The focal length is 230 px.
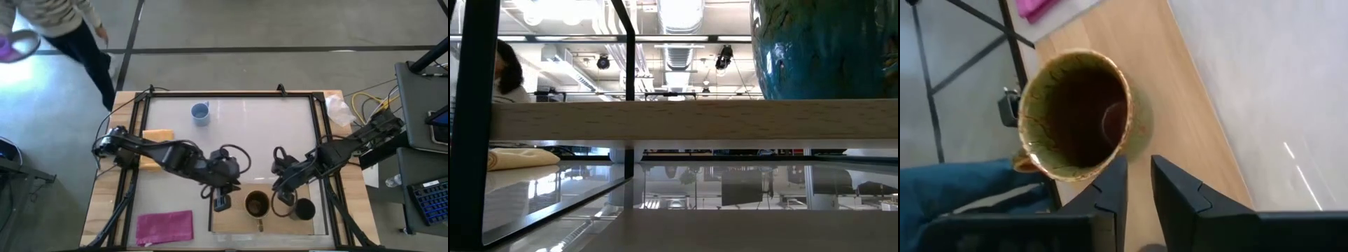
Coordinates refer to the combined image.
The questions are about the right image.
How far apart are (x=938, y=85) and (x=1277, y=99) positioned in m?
2.310

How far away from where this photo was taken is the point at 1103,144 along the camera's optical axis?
25.8cm

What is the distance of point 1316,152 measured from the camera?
238 mm

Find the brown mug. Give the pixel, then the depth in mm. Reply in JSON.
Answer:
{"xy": [1075, 115], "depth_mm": 228}

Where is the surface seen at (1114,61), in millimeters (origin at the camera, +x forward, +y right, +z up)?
(287, -10, 82)

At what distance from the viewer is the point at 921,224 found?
0.596 meters

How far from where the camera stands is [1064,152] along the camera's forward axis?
0.663ft

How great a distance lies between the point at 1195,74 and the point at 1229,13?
105mm

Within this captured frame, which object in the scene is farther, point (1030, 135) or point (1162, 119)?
point (1162, 119)

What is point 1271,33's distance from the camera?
0.858 feet

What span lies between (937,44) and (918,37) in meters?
0.286

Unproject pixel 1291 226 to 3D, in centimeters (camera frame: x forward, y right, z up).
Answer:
(3.5, 2.6, -1.6)

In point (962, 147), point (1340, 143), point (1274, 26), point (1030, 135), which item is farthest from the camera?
point (962, 147)

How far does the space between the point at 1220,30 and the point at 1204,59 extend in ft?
0.130

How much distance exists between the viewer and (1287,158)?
24.7 cm

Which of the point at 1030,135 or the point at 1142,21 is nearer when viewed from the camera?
the point at 1030,135

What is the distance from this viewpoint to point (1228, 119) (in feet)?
0.896

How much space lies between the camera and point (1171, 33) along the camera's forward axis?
0.861 ft
